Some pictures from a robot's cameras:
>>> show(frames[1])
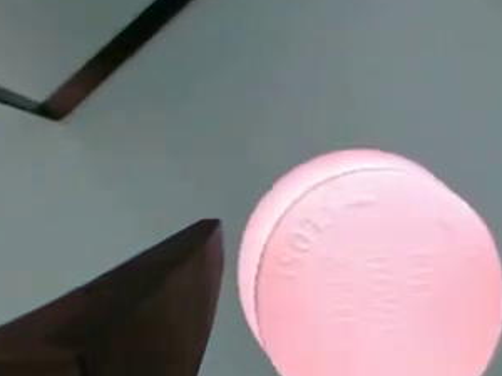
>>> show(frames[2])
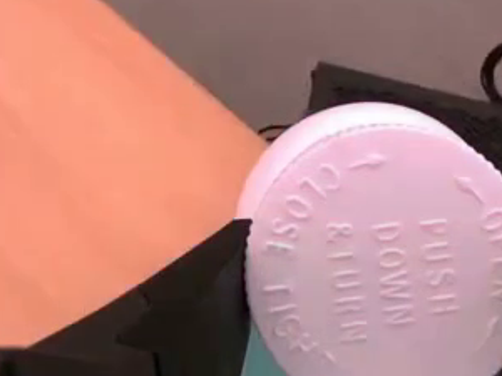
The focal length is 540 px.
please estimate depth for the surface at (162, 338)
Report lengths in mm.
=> 65 mm
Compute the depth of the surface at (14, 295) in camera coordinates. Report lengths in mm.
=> 288 mm
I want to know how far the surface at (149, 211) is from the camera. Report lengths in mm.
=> 296 mm
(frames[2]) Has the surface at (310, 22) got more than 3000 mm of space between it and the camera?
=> No
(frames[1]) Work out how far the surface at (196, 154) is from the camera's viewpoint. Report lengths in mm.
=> 241 mm
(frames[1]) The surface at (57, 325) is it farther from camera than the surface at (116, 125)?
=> No
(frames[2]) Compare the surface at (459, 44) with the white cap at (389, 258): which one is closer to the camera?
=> The white cap at (389, 258)
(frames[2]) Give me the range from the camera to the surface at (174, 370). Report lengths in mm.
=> 67 mm
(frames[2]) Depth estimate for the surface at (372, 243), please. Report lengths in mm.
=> 95 mm
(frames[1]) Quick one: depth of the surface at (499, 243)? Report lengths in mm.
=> 230 mm
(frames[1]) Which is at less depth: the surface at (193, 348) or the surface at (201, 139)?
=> The surface at (193, 348)
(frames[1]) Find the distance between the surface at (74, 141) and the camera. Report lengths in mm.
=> 245 mm
